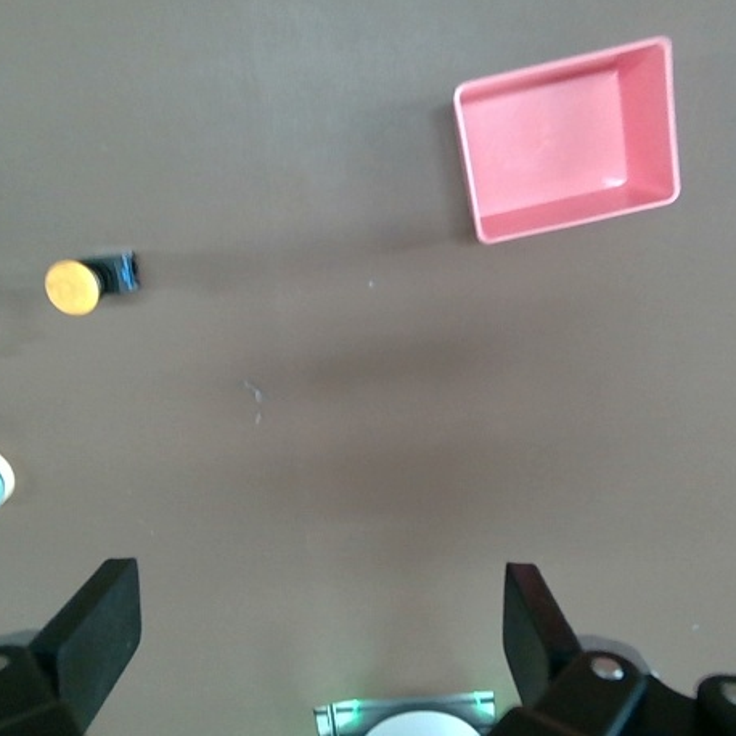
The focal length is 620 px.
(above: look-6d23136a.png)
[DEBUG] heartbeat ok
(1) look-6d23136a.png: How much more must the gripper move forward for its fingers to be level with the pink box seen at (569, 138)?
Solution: The pink box seen at (569, 138) is 34.5 centimeters ahead.
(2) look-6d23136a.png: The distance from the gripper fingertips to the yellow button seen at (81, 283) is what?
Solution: 35.9 centimeters, roughly.
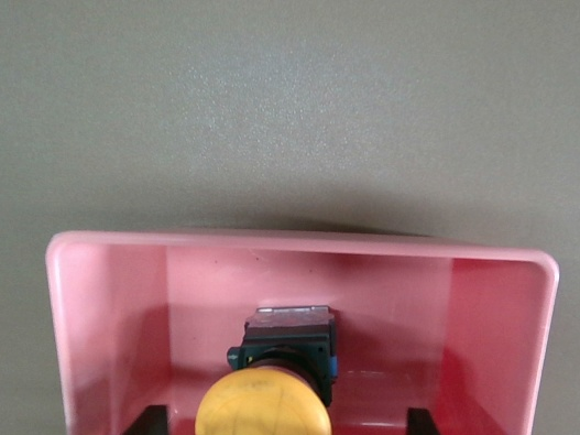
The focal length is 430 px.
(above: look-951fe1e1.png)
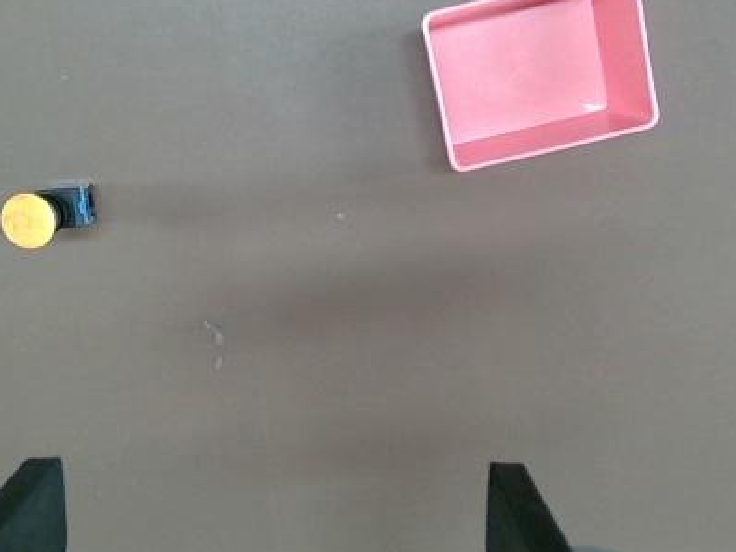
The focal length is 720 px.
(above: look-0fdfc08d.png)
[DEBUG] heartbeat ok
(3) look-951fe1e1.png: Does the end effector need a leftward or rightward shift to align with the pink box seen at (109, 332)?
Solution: Left, I think.
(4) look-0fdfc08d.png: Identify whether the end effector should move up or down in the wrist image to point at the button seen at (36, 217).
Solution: Go up to aim at the button seen at (36, 217).
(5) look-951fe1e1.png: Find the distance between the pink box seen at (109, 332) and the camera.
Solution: 14.4 centimeters.
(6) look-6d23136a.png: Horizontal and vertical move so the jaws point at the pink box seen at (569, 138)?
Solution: Roughly 17.2 centimeters right and 18.9 centimeters up.
